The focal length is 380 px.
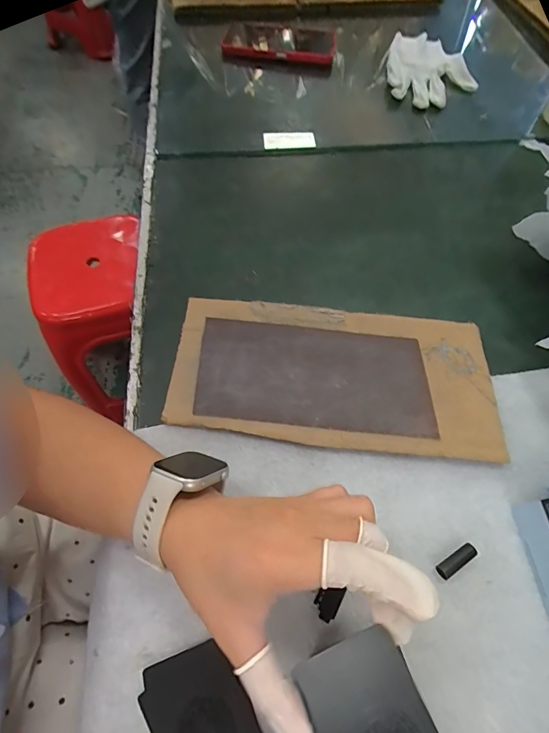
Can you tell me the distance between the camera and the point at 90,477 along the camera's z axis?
0.24 m

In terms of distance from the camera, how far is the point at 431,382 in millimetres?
331

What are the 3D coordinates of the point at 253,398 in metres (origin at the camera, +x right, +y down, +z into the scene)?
(-0.017, 0.027, 0.319)

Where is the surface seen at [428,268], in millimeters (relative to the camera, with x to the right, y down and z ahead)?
(161, -102, 396)

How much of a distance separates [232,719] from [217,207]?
454mm

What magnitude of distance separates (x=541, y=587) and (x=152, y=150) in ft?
1.89

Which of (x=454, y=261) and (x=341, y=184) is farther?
(x=341, y=184)

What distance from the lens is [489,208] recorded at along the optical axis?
1.464 feet

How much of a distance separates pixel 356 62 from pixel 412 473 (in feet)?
2.73

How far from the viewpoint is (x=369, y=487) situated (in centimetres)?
28.8

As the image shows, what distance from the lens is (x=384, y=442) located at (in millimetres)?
303

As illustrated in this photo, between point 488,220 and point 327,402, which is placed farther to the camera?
point 488,220

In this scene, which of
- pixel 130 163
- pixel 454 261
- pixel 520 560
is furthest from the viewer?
pixel 130 163

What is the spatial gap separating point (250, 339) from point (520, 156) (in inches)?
17.26

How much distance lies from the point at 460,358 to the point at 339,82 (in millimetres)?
737

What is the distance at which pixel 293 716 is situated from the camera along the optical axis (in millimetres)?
175

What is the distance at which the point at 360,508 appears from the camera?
206 mm

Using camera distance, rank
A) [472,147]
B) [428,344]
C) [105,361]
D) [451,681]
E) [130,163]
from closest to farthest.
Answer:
1. [451,681]
2. [428,344]
3. [472,147]
4. [105,361]
5. [130,163]

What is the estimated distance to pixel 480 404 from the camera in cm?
32.1

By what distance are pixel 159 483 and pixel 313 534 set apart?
95 mm

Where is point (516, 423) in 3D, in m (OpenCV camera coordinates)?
(0.205, 0.048, 0.322)

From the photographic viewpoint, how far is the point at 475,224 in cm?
43.1

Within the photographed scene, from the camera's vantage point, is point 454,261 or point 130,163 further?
point 130,163
